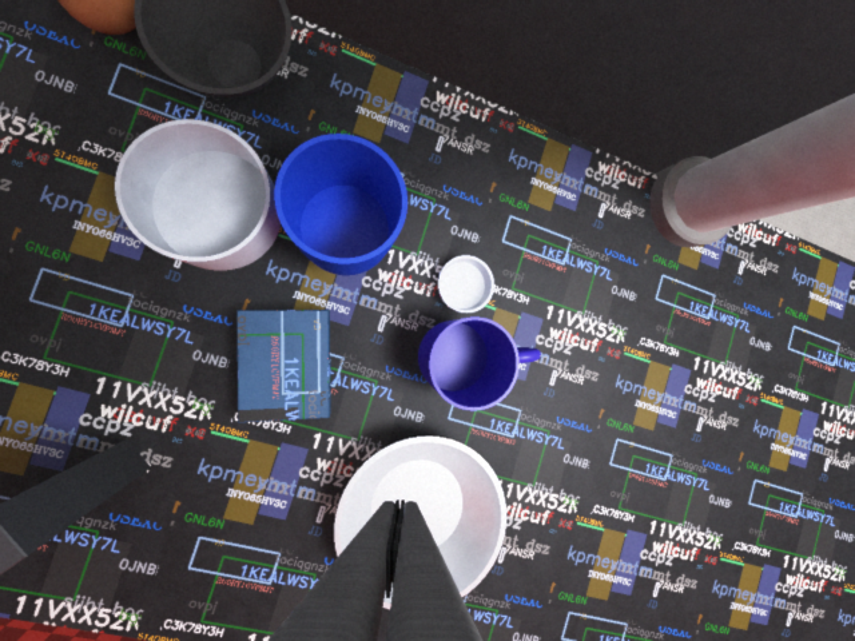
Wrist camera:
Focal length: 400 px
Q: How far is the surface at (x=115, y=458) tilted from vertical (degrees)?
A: Approx. 0 deg.
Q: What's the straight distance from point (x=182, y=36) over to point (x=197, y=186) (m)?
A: Approx. 0.113 m.
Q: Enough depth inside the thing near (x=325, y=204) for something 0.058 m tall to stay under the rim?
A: Yes.
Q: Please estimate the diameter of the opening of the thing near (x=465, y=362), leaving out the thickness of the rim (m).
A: Approx. 0.068 m.
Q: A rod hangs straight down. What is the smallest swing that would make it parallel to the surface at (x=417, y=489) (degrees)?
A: Approx. 90 deg.
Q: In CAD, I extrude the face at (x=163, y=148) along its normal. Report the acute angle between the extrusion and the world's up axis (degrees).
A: Approx. 90 deg.
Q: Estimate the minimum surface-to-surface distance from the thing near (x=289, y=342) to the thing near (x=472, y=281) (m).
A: Approx. 0.098 m.
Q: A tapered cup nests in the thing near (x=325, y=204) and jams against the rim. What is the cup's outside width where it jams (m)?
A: Approx. 0.081 m.
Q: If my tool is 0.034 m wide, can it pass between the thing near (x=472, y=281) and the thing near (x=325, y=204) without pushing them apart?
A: Yes.
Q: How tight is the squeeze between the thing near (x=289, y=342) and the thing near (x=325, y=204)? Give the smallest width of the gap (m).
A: Approx. 0.032 m.
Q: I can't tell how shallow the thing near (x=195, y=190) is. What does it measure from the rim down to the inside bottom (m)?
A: Approx. 0.045 m.
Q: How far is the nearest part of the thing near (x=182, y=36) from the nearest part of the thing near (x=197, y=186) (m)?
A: Approx. 0.021 m.
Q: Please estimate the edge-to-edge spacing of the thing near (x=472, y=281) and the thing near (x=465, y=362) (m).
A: Approx. 0.007 m.
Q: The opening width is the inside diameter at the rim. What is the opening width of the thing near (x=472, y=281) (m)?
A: Approx. 0.047 m.
